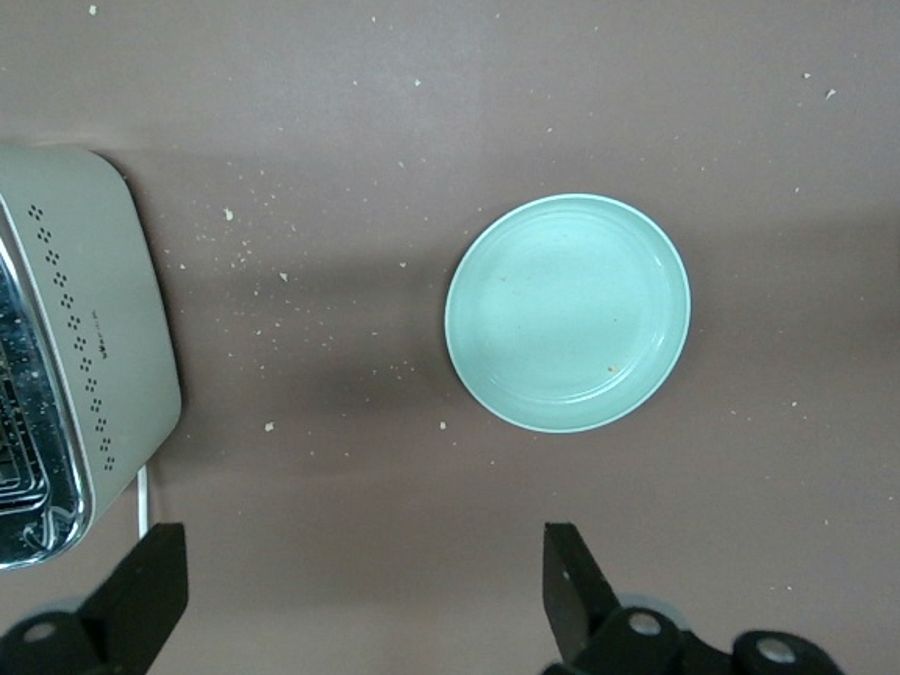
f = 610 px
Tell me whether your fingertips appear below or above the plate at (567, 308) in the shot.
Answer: Below
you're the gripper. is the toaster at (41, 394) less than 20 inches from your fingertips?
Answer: Yes
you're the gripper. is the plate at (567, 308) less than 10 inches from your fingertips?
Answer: No
